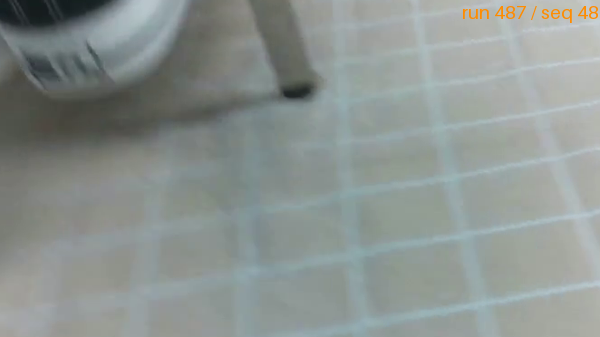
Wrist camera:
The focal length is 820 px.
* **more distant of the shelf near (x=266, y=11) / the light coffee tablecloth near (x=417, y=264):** the shelf
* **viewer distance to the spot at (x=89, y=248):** 40.0 cm
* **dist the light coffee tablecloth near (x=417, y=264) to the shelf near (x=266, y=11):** 16.4 cm
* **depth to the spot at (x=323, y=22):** 52.3 cm
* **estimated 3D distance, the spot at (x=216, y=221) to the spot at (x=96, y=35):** 9.6 cm
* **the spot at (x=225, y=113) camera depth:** 46.3 cm
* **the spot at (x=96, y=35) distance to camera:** 36.5 cm
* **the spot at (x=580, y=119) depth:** 38.8 cm
